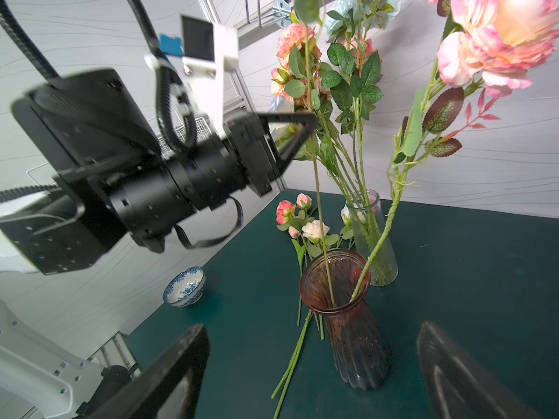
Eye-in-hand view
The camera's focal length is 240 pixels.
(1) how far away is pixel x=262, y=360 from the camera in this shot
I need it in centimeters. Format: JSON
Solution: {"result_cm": 50}
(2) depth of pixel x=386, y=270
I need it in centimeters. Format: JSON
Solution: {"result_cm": 51}
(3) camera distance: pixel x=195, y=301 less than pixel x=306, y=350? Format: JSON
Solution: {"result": false}
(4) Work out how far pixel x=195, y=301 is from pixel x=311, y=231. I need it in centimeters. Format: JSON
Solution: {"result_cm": 38}
